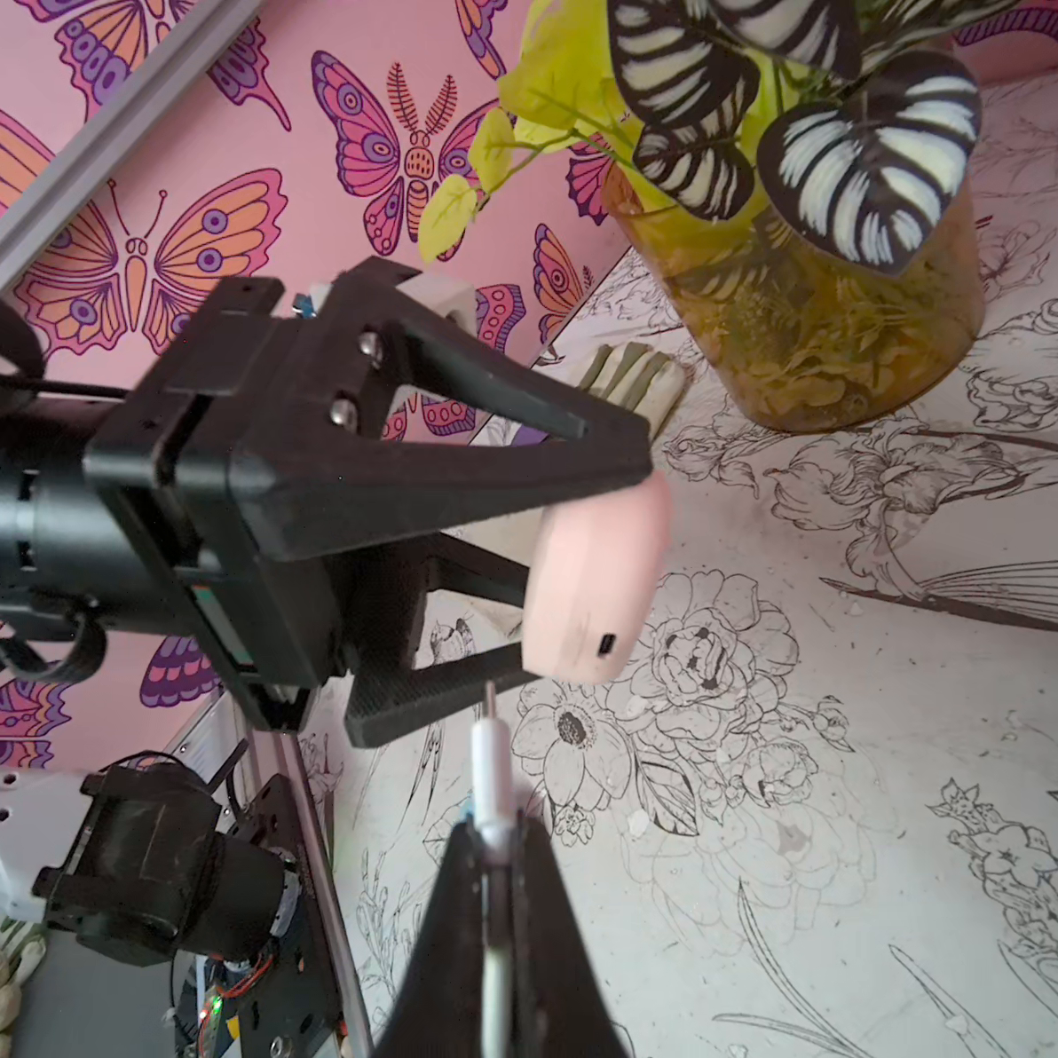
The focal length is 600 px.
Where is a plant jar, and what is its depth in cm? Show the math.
Pixel: (825, 342)
Edge pixels: (673, 303), (982, 312)
Apparent span = √((982 - 673)² + (312 - 303)²) = 309 px
Physical span ≈ 16.5 cm
Depth = focal length × physical span / apparent span = 600 × 16.5 / 309 = 32.0 cm
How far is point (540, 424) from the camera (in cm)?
13.2
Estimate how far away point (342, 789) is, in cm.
45.6
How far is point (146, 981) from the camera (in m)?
0.468
